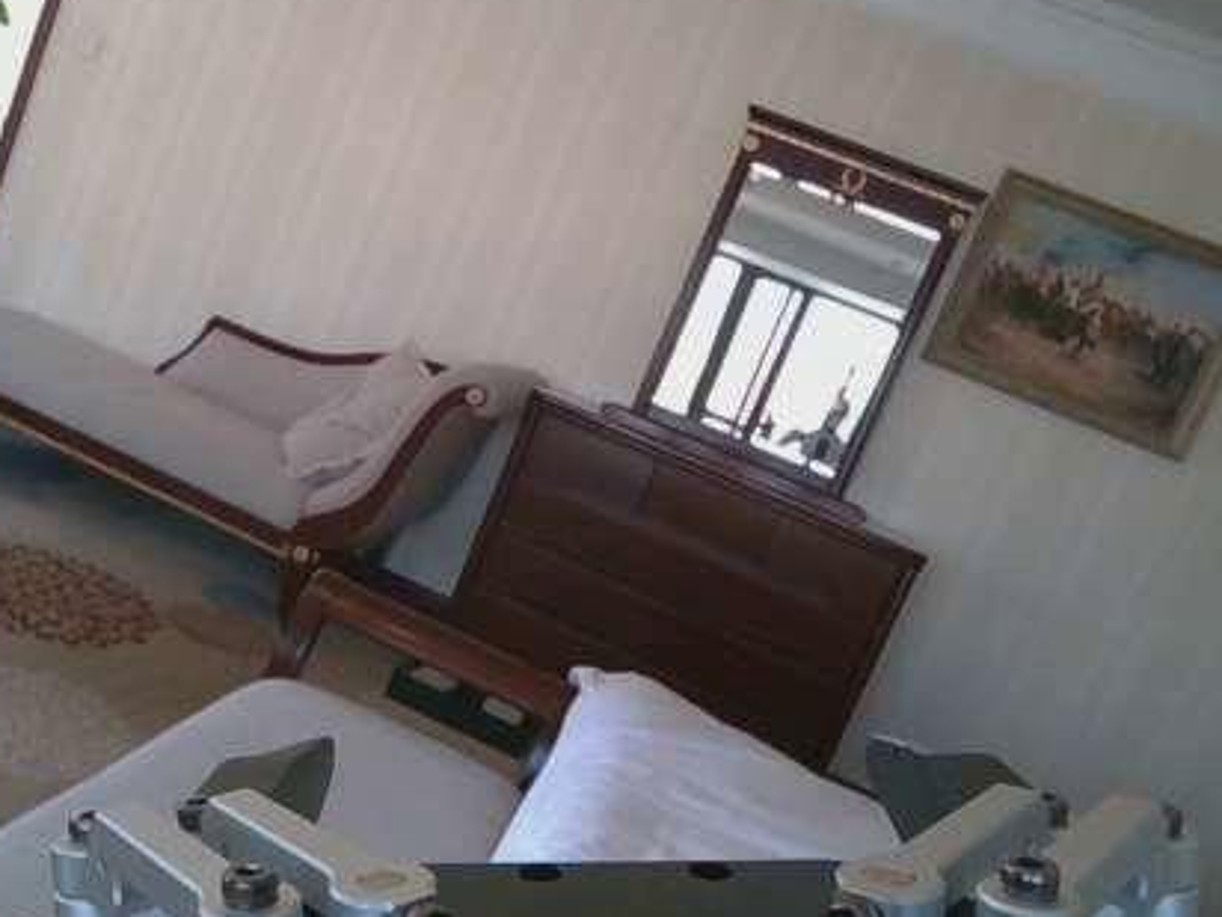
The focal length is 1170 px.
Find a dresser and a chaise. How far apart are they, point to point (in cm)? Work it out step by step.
Dresser: at (636, 550), depth ≈ 326.7 cm
Chaise: at (194, 431), depth ≈ 330.2 cm
Difference in the image plane ≈ 128.8 cm
Depth difference = 330.2 - 326.7 = 3.5 cm
Total distance = √(difference in the image plane² + depth difference²) = √(128.8² + 3.5²) = 128.8 cm
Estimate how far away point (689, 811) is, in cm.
141.5
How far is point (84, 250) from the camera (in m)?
4.008
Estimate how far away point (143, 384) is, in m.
3.626
